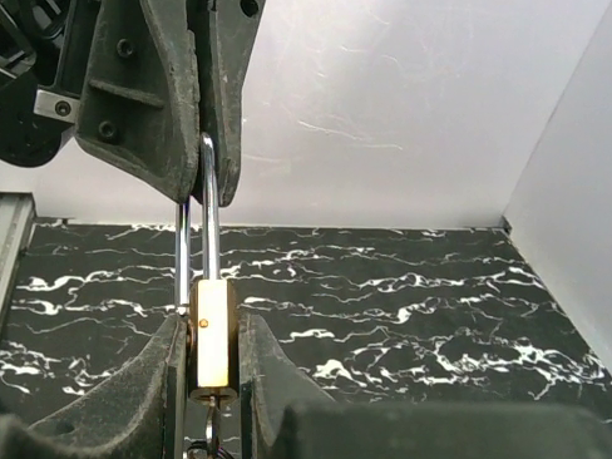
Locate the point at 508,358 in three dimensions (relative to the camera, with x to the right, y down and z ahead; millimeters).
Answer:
(240, 155, 672)

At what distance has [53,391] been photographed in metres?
0.505

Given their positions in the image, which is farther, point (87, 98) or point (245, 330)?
point (87, 98)

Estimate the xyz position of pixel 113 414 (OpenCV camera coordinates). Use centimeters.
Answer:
(-2.8, 2.7, 7.5)

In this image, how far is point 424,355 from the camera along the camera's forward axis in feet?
2.120

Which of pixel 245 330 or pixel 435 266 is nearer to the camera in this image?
pixel 245 330

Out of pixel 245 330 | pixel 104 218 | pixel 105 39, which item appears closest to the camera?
pixel 245 330

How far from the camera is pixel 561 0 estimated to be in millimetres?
732

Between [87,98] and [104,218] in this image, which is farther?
[104,218]

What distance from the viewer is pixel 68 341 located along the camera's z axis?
0.558 m

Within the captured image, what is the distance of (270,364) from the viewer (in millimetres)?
102

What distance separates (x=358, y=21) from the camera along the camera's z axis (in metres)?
0.688

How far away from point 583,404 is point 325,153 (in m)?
0.447

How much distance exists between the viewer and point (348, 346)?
0.634m

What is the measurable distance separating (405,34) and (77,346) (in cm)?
54.5

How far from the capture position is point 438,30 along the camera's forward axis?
72.0cm

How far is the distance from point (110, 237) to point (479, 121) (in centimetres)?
54.5

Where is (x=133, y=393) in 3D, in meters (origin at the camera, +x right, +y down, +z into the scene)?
(-0.028, 0.027, 0.085)

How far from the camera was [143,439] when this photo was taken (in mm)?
65

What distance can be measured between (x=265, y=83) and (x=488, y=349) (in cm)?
43.1

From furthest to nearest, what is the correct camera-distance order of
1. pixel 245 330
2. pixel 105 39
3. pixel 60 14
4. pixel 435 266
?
pixel 435 266, pixel 60 14, pixel 105 39, pixel 245 330

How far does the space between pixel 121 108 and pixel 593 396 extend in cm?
64.7

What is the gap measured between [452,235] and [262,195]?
295mm
